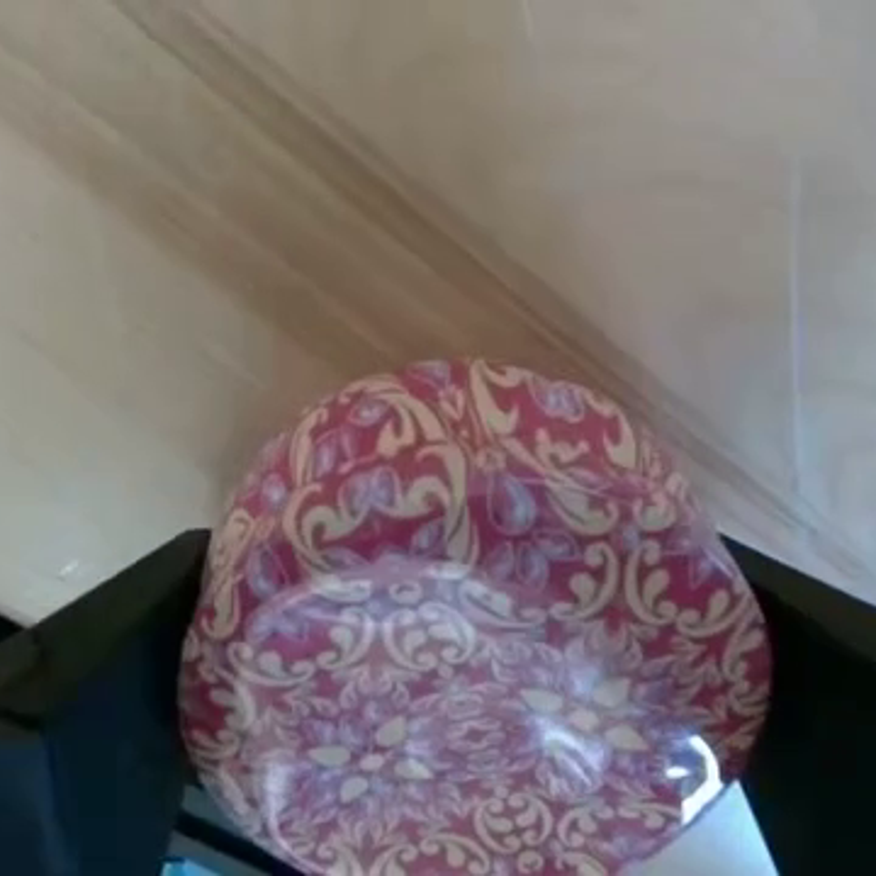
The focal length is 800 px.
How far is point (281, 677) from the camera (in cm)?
8.2
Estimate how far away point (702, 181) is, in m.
0.096
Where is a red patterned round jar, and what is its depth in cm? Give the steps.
Position in the image: (478, 619)
Edge pixels: (193, 618), (762, 618)
Size in pixels = 762 − 193 = 569 px
Physical size ≈ 5.8 cm
Depth = focal length × physical size ÷ size in pixels = 800 × 5.8 ÷ 569 = 8.2 cm
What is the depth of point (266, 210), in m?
0.098
